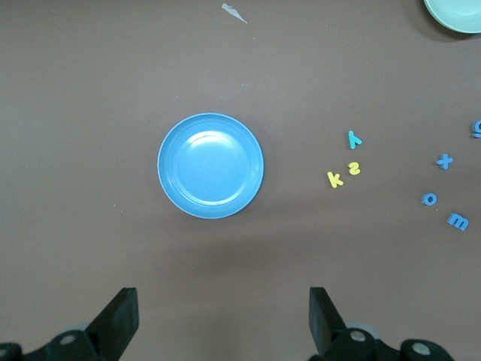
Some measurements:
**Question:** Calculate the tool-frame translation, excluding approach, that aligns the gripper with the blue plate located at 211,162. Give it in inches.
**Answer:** Left: 2.0 inches and up: 2.7 inches

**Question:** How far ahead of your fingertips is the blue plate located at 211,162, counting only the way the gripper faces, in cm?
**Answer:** 40.3 centimeters

